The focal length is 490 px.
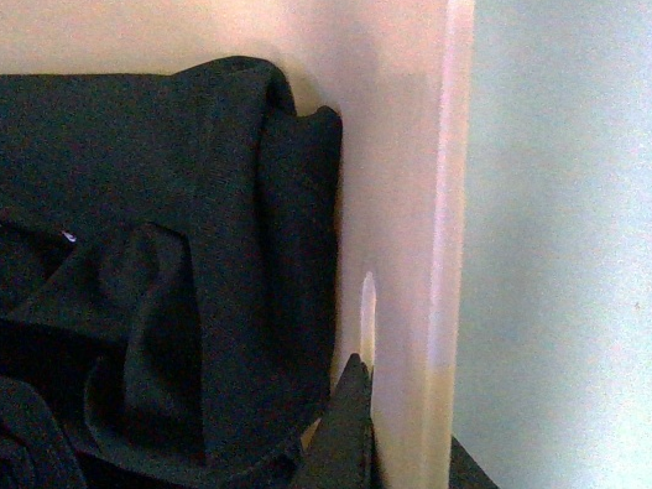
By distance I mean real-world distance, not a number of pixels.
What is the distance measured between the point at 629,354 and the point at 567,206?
0.085 metres

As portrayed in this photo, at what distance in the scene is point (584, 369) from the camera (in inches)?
10.21

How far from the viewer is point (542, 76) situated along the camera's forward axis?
0.882 feet

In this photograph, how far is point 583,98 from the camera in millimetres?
267

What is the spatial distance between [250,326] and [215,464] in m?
0.042

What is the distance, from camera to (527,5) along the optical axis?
27.1 centimetres

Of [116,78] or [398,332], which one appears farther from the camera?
[116,78]

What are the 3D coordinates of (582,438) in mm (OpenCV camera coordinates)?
(135, 102, 257)

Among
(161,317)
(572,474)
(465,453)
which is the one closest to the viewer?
(465,453)

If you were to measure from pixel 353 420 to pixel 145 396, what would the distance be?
111 millimetres

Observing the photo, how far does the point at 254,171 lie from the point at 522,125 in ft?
0.585

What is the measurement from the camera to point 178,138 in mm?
179

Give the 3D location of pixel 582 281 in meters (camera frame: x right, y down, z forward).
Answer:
(0.135, 0.020, 0.262)

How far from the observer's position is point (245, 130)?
14.9 centimetres

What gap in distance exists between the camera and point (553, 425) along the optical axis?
25.8 cm

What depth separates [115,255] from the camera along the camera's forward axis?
20.1cm

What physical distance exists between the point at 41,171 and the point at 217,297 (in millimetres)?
112

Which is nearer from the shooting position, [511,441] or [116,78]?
[116,78]

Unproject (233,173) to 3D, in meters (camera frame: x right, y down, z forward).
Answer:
(-0.028, -0.021, 0.146)

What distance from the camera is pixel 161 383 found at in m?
0.163

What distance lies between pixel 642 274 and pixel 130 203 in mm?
257

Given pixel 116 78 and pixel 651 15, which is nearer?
pixel 116 78

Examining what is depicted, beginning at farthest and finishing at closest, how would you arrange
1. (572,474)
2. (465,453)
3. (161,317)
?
(572,474) > (161,317) > (465,453)
